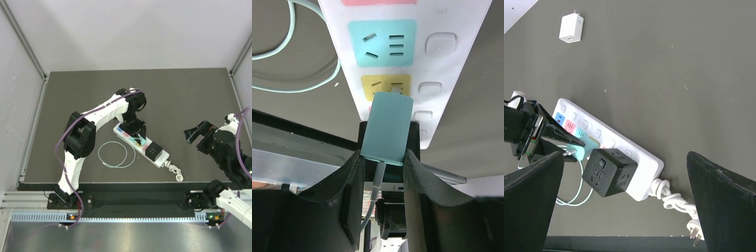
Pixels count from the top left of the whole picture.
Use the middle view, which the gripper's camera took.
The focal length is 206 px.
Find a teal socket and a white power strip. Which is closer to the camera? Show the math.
Teal socket: at (382, 43), depth ≈ 11.1 cm
White power strip: at (448, 78), depth ≈ 13.8 cm
Comparison: 11.1 < 13.8
Closer to the camera: teal socket
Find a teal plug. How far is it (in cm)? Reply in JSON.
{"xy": [386, 128], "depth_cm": 12.8}
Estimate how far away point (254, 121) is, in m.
0.284
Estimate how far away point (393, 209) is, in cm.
44.2
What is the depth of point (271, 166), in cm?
51.6
